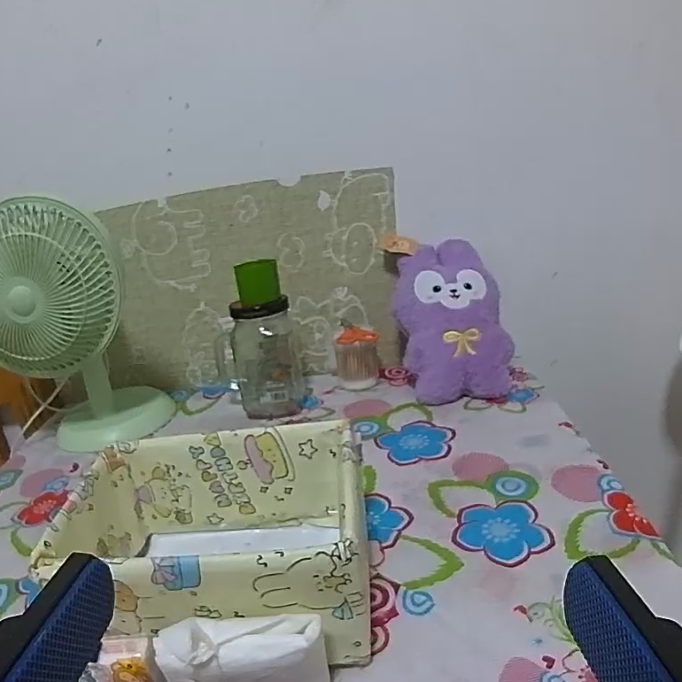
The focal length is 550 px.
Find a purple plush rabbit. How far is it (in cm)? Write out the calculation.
Location: (447, 294)
Opposite edges: (406, 333), (499, 313)
Apparent span = sqrt((499 - 406)^2 + (333 - 313)^2) = 95 px
Actual span: about 12.0 cm
Distance from the camera = focal length * actual span / apparent span = 550 * 12.0 / 95 = 69.5 cm
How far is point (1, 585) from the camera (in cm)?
39.7
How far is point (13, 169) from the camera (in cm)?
66.6
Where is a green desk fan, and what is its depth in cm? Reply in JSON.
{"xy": [34, 267], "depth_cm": 50.8}
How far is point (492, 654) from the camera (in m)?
0.301
